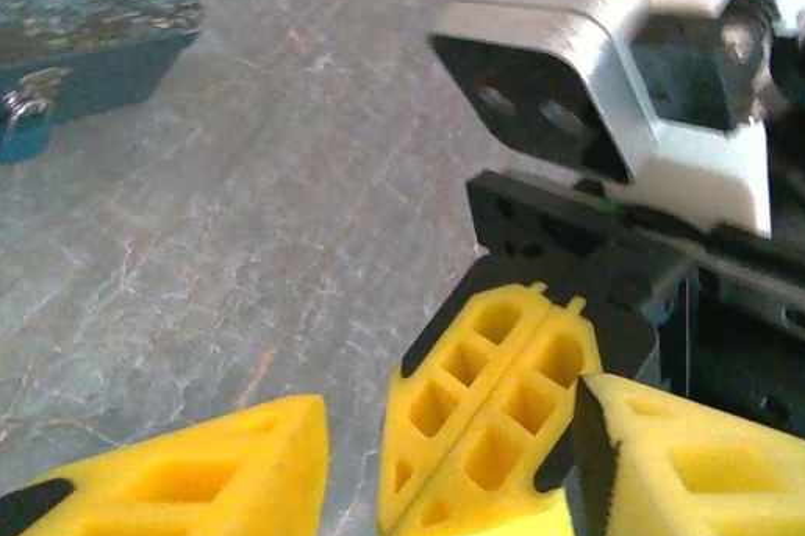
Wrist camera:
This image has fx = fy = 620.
> In the end effector's frame, what displacement reaches the blue starry-night box at pixel (71, 10)? Use inches. Roughly is fine. Tell me briefly.
Approximately 7 in to the left, 1 in up and 8 in forward.
